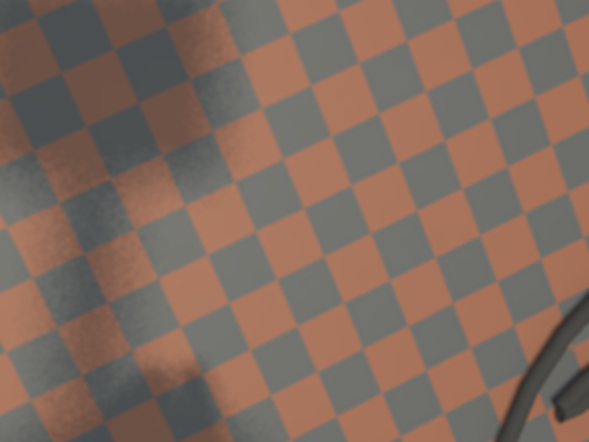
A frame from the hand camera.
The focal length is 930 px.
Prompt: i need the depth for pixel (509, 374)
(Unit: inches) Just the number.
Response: 9.3

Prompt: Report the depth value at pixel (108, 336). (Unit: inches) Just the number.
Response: 8.2

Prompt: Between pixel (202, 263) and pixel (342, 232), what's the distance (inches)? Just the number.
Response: 1.3

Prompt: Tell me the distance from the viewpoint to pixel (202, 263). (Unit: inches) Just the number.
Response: 8.3

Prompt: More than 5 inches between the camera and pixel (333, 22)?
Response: yes

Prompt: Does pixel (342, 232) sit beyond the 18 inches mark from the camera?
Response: no

